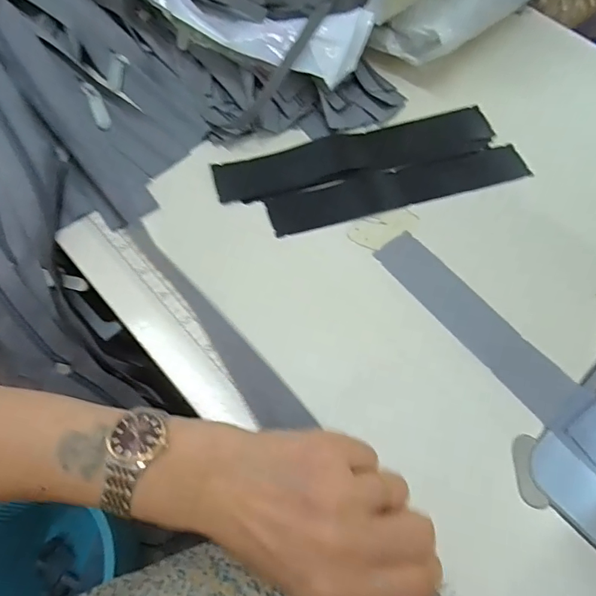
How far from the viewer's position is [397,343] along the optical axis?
30.7 centimetres

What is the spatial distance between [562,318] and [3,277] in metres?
0.399

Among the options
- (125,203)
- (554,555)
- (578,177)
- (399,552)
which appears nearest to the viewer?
(399,552)

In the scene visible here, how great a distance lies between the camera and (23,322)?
0.330m

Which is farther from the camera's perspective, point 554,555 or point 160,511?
point 554,555

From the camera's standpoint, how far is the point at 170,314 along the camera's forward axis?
12.12 inches

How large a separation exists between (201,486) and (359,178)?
0.262 meters

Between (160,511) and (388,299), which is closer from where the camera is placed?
(160,511)

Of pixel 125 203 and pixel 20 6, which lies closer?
pixel 125 203

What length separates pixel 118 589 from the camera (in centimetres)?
44.1

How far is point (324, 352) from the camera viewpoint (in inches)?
12.48

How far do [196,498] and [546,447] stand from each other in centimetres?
21.2

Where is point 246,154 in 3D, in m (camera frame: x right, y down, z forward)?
(-0.043, -0.119, 0.371)

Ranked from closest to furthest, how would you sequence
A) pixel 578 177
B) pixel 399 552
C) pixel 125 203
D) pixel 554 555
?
1. pixel 399 552
2. pixel 554 555
3. pixel 125 203
4. pixel 578 177

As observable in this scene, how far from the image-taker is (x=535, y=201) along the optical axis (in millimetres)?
366

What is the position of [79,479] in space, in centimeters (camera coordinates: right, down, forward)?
(-10.8, 9.0, 22.1)

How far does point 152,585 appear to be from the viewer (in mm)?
417

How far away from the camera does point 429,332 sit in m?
0.303

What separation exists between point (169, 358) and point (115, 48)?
0.279m

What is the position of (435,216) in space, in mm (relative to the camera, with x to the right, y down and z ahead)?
(109, -64, 354)

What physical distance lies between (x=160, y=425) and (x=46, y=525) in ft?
2.713

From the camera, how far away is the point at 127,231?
13.16 inches

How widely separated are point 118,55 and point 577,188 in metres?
0.412
